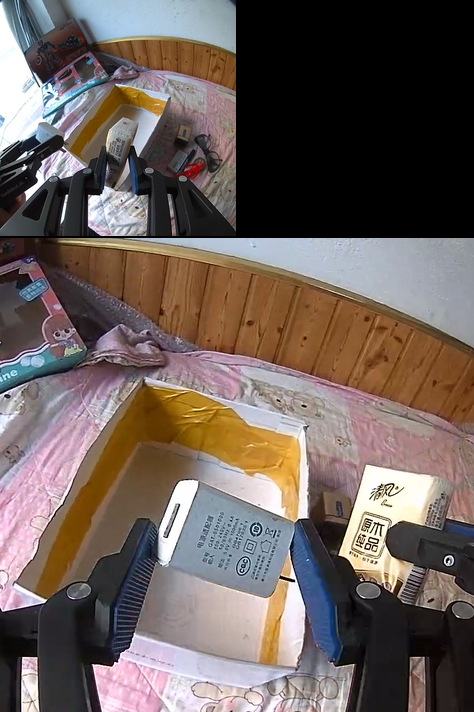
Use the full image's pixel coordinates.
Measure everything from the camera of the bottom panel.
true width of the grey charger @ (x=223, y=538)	2.9 centimetres
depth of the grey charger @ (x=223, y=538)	10.5 centimetres
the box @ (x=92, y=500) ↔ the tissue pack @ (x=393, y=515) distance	31.6 centimetres
